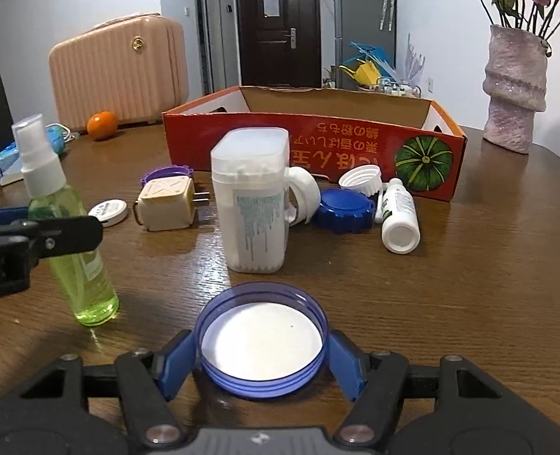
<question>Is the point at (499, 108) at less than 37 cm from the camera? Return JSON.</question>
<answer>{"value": false}</answer>
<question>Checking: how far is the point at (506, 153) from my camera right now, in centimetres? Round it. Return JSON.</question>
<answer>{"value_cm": 49}</answer>
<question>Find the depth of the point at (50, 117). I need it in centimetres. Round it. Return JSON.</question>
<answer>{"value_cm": 283}</answer>
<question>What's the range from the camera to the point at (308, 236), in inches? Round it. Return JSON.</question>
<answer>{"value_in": 10}</answer>
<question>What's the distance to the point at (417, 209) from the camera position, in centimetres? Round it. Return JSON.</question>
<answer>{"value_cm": 30}</answer>
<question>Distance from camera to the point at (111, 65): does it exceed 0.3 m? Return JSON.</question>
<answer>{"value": true}</answer>
